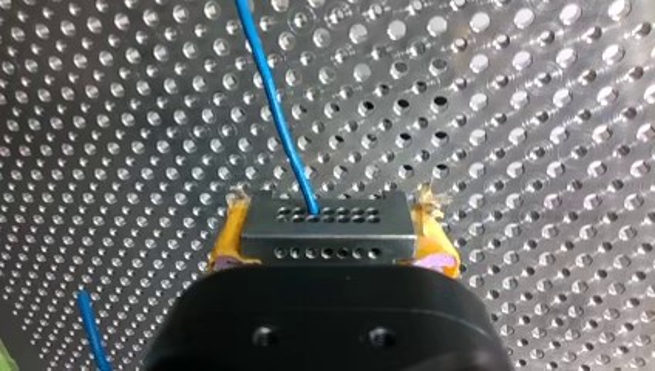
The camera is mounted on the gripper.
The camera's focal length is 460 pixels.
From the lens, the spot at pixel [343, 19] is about 240mm away.
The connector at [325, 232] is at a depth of 116mm.
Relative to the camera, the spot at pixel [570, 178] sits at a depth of 251mm.
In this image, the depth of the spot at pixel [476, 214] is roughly 277mm.
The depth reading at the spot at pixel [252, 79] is 270mm.
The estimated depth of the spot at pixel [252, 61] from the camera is 264mm.
